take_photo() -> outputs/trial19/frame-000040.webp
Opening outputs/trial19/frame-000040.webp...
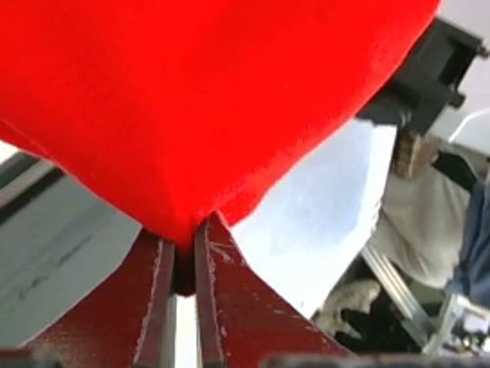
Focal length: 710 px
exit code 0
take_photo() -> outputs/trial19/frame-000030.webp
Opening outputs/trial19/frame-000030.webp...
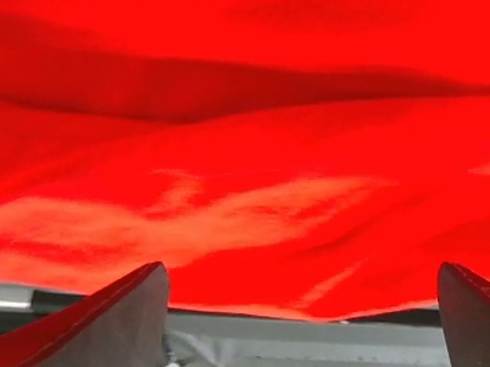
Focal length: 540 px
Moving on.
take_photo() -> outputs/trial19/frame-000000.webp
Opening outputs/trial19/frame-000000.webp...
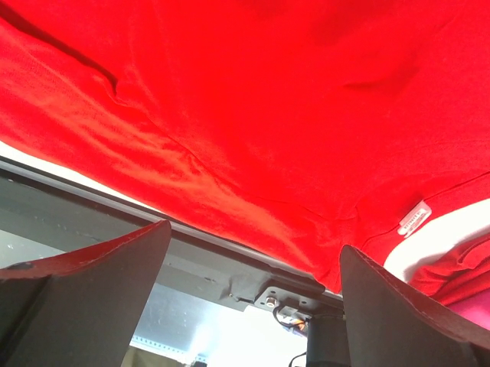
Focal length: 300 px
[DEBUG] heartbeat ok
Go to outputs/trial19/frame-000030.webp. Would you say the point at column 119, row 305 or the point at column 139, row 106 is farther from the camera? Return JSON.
{"result": "point at column 139, row 106"}
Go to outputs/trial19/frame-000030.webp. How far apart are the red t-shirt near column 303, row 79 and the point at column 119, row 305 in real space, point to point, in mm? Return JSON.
{"result_mm": 64}
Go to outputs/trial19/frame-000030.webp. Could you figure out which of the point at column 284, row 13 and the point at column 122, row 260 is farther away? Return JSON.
{"result": "point at column 122, row 260"}
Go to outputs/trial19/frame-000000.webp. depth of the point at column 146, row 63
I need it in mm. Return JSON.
{"result_mm": 180}
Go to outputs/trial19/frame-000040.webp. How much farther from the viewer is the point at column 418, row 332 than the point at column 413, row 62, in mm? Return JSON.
{"result_mm": 2772}
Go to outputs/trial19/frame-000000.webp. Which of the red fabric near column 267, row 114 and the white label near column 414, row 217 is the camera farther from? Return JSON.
{"result": "white label"}
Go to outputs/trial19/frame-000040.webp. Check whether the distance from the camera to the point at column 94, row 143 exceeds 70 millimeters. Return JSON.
{"result": true}
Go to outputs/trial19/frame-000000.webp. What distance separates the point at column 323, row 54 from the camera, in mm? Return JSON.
{"result_mm": 162}
